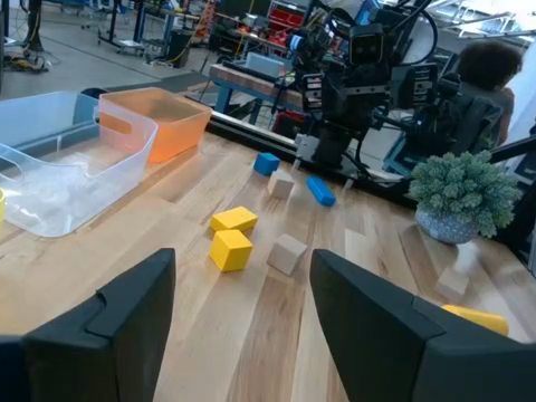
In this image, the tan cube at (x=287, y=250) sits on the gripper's right.
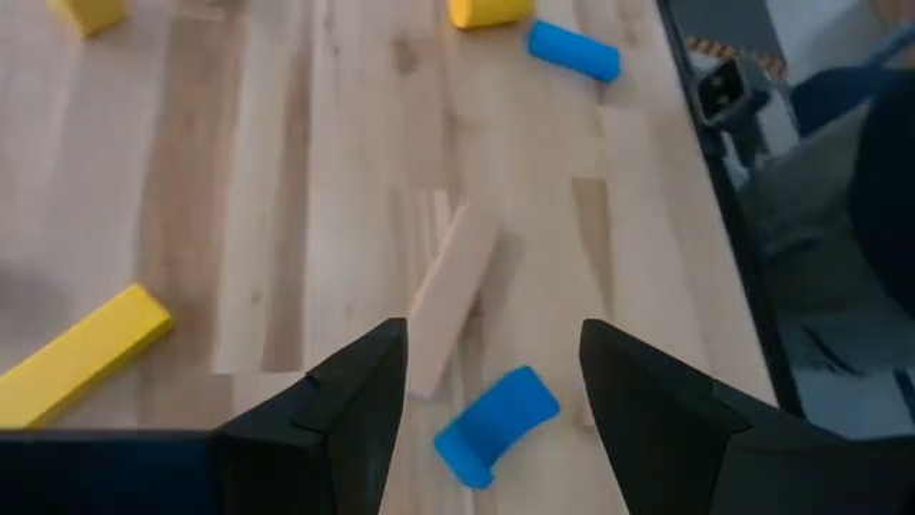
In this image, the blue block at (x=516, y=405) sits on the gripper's right.
